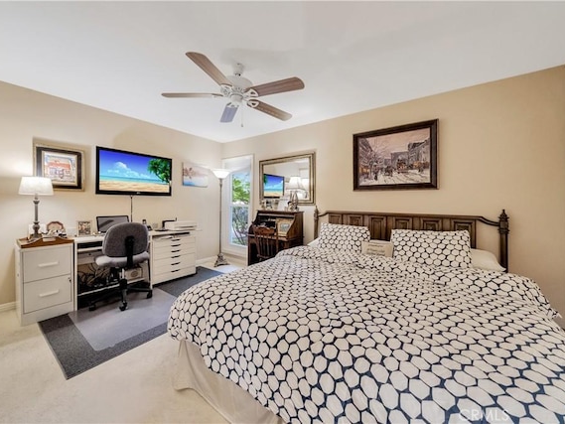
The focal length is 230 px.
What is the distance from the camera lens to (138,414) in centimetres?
132

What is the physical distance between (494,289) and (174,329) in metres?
2.20

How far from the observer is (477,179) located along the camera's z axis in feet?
8.19

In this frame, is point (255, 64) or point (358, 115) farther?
point (358, 115)

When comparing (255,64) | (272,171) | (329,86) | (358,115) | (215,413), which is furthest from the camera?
(272,171)

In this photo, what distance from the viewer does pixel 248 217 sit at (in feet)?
14.6

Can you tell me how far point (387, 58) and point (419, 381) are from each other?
7.64ft

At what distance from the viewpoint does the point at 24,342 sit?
6.26 ft

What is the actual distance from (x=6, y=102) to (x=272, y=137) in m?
3.27

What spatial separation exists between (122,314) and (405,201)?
351cm

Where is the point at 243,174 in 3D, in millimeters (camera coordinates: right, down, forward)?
(-796, -767, 4640)

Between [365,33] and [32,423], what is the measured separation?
3.26 meters

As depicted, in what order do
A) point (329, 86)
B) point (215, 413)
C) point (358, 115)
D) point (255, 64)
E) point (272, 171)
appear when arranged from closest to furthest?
point (215, 413) < point (255, 64) < point (329, 86) < point (358, 115) < point (272, 171)

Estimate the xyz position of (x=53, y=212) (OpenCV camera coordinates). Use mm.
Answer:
(-2813, 11, 2710)

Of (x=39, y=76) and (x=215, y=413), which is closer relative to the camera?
(x=215, y=413)

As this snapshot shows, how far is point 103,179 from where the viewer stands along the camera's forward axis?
10.1 ft

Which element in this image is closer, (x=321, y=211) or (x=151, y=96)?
(x=151, y=96)

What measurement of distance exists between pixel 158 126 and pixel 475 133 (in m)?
4.29

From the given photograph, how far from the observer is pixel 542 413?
0.69m

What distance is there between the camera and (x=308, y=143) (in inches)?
143

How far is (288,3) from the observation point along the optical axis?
1462mm

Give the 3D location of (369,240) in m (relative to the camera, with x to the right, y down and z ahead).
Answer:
(1.00, 0.33, 2.70)

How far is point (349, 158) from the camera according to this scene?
3.28m
